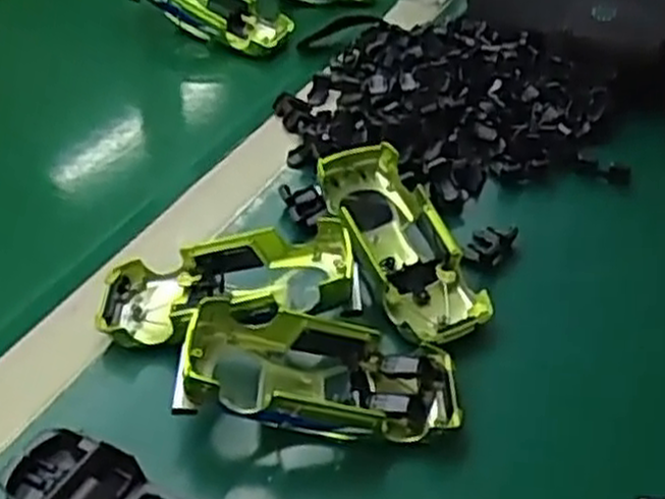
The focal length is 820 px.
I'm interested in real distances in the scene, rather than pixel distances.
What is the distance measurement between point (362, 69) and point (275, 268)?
9.92 inches

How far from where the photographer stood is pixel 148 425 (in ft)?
1.383

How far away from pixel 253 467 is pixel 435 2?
1.741ft

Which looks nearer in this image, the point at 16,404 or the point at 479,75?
the point at 16,404

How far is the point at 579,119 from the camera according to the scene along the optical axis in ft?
1.961

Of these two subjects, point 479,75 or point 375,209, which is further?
point 479,75

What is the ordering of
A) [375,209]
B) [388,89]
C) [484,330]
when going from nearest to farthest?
[484,330] → [375,209] → [388,89]

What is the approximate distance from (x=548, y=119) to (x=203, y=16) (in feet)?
1.013

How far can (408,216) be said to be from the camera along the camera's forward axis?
49.4 cm

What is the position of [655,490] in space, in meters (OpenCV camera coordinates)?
(0.205, 0.153, 0.503)

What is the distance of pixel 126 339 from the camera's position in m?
0.426

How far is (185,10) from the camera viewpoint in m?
0.711

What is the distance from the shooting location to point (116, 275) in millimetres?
459

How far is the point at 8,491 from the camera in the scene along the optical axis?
0.361m

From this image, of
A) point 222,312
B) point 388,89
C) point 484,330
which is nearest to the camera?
point 222,312

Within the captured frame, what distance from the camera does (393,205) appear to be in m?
0.501

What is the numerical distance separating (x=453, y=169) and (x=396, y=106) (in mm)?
68

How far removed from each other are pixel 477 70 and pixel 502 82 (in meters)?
0.022

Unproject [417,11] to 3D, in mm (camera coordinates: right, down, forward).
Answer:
(83, -232, 789)

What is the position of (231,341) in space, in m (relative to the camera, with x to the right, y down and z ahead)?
(-0.048, 0.045, 0.405)

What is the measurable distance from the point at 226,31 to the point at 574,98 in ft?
0.978

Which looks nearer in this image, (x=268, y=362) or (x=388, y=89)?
(x=268, y=362)

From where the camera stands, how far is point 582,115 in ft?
1.966
